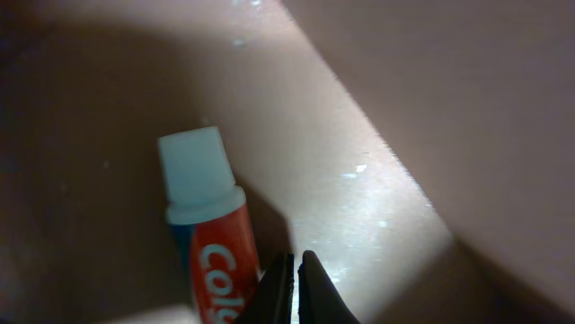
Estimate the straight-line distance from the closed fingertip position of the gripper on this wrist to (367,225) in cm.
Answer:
3.4

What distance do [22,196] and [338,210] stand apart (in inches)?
3.86

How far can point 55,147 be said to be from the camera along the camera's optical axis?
8.5 centimetres

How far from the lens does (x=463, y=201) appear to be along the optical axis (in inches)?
3.57

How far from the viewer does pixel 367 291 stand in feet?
0.364

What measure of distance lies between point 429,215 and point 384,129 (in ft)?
0.137

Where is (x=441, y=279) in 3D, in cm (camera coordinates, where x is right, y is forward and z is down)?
(6.1, 11.7, 4.7)

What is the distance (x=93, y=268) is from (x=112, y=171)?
31 millimetres

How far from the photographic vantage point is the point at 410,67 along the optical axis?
0.066 meters

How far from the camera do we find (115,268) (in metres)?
0.092

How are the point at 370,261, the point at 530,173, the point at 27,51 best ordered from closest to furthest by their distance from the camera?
the point at 530,173
the point at 27,51
the point at 370,261

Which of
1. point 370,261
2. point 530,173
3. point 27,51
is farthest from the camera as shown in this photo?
point 370,261

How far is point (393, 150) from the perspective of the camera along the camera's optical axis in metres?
0.104

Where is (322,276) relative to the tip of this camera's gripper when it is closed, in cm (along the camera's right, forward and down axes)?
(0.9, -2.2, -0.5)

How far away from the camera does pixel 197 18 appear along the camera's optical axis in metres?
0.089

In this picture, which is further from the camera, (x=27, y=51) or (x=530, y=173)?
(x=27, y=51)

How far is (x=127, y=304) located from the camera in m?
0.094

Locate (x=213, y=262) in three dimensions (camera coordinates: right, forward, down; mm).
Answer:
(-19, 72, 25)

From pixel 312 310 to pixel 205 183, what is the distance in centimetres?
3.9

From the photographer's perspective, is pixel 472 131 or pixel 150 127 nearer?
pixel 472 131

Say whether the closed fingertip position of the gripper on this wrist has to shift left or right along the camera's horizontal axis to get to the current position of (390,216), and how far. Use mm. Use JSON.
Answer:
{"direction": "right", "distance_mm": 39}

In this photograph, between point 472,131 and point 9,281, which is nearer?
point 472,131

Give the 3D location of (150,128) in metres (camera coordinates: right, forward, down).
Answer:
(-0.043, 0.090, -0.011)

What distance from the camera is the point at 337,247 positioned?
0.350 feet

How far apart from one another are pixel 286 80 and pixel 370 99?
28mm

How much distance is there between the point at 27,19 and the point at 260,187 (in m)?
0.081

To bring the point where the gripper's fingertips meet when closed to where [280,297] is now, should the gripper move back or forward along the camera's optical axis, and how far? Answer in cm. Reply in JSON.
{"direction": "back", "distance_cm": 2.9}
